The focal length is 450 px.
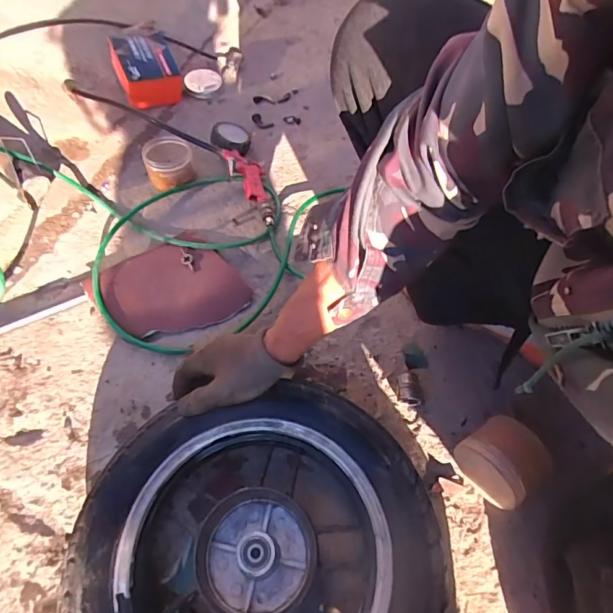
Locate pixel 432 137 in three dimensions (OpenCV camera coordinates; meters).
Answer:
(0.086, -0.115, 0.304)

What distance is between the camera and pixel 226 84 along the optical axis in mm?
977

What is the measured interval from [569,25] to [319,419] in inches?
16.39

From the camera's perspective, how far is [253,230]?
2.529 ft

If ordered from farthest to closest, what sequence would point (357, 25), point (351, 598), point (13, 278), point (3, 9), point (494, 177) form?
point (3, 9) > point (13, 278) > point (351, 598) > point (357, 25) > point (494, 177)

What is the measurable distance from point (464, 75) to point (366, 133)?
0.464 feet

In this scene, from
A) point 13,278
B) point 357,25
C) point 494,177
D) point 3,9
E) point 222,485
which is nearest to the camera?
point 494,177

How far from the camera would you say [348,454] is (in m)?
0.50

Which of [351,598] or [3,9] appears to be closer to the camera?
[351,598]

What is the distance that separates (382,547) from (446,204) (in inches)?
13.27

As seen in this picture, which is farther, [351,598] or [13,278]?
[13,278]

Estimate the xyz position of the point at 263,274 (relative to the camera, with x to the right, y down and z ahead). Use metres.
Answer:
(-0.070, -0.051, 0.717)

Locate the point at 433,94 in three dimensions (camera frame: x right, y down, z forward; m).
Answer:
(0.088, -0.146, 0.307)

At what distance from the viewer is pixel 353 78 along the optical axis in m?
0.37

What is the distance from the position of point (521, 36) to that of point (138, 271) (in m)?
0.60

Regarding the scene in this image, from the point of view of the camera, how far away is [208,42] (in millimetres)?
1041

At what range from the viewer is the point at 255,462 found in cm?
55.3

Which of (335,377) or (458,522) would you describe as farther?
(335,377)

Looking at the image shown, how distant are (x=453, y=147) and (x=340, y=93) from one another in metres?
0.14

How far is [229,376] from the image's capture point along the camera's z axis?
0.48 metres

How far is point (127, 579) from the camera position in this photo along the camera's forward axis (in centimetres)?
43.3

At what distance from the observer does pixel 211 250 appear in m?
0.72

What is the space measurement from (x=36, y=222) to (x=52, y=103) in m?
0.27
